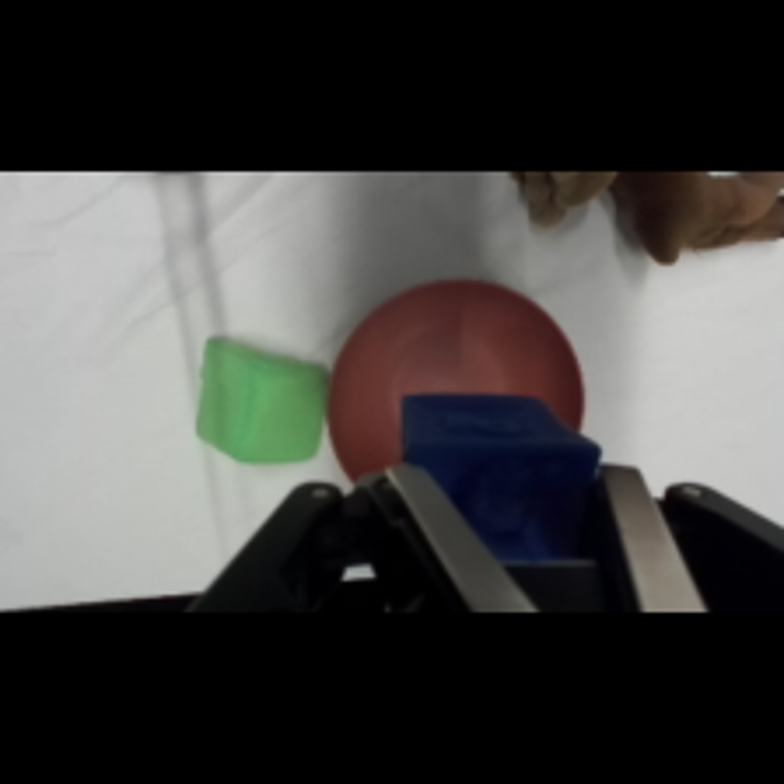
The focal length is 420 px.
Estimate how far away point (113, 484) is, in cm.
35.9
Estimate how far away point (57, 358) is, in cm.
33.4
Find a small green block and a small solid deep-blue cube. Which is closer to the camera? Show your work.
Small green block: pixel (253, 407), depth ≈ 30.2 cm
Small solid deep-blue cube: pixel (519, 474), depth ≈ 11.8 cm
Compare the depths: 11.8 < 30.2
Closer to the camera: small solid deep-blue cube
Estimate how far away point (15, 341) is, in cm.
33.1
